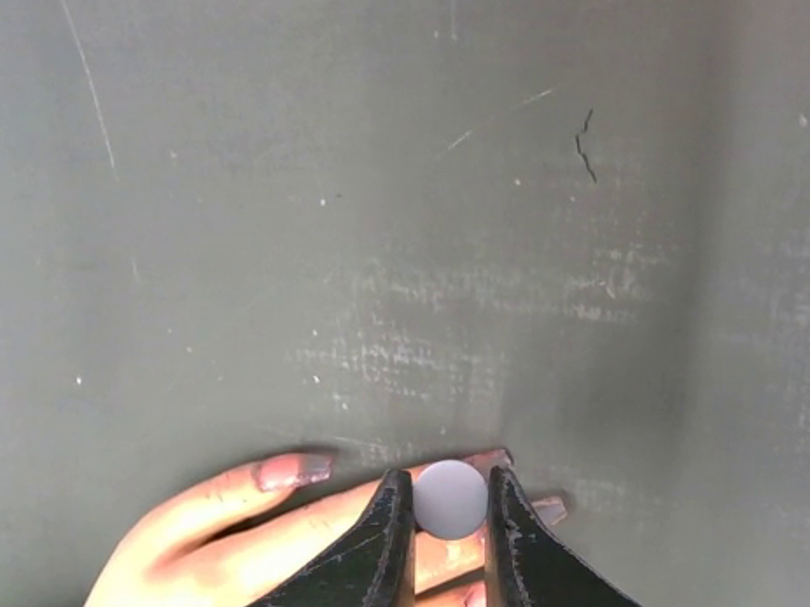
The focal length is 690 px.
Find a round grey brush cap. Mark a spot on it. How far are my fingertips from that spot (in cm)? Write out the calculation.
Where the fingertips would meet: at (456, 484), depth: about 14.9 cm
Round grey brush cap: at (450, 499), depth: about 13.4 cm
Ahead = object depth - fingertip depth = 13.4 - 14.9 = -1.5 cm
Right of the fingertips: about -0.1 cm
Down from the fingertips: about 0.1 cm
Total distance = sqrt(ahead^2 + right^2 + down^2) = sqrt((-1.5)^2 + (-0.1)^2 + 0.1^2) = 1.5 cm
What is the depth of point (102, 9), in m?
0.205
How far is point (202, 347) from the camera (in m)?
0.224
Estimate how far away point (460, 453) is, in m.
0.198
